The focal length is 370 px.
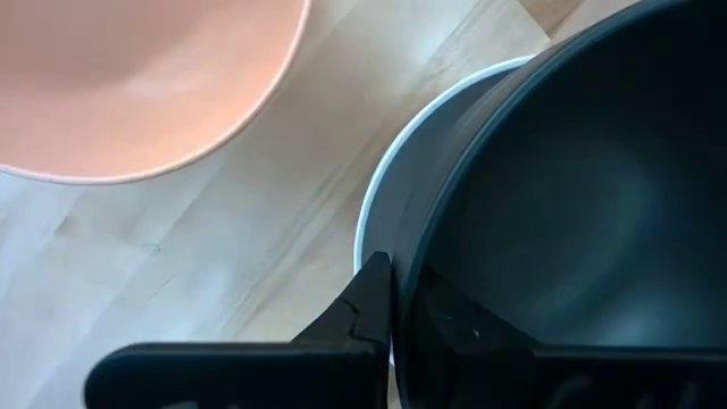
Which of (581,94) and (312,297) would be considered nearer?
(581,94)

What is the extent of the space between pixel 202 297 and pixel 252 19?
0.503ft

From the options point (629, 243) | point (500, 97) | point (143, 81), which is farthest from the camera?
point (143, 81)

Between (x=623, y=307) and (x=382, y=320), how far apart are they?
12.1 cm

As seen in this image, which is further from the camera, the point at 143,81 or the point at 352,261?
the point at 352,261

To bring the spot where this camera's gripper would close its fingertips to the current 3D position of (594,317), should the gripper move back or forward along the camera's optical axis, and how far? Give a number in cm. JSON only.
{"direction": "forward", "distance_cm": 2.9}

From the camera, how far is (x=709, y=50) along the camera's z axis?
10.3cm

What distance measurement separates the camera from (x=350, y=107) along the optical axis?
0.198 meters

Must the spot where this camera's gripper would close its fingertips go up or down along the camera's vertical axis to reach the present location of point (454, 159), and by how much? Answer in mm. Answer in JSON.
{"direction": "up", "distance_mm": 29}

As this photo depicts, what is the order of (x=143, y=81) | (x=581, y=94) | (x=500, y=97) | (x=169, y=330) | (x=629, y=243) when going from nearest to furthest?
1. (x=500, y=97)
2. (x=581, y=94)
3. (x=629, y=243)
4. (x=143, y=81)
5. (x=169, y=330)

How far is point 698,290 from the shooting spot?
0.135 m

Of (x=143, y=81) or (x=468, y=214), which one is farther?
(x=143, y=81)

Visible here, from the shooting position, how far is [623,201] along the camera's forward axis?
132 millimetres

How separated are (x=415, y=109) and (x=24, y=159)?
16.6cm

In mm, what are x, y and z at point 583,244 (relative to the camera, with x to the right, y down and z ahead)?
(80, 14, 135)

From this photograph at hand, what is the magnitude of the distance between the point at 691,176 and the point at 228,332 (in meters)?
0.234

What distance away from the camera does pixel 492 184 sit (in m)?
0.119

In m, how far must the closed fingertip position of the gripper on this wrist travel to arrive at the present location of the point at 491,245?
0.039

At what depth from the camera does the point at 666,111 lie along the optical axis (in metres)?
0.117

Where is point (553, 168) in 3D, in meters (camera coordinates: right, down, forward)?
(0.063, -0.013, 0.123)

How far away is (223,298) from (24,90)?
0.136 metres

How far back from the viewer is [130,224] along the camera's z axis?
197 millimetres

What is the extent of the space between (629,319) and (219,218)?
19.6 cm

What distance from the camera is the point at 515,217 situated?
0.127 metres

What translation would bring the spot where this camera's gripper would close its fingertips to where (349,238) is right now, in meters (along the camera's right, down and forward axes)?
(-0.020, -0.001, 0.107)

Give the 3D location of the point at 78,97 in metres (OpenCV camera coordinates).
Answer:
(-0.139, -0.054, 0.176)

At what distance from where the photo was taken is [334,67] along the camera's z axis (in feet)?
0.631
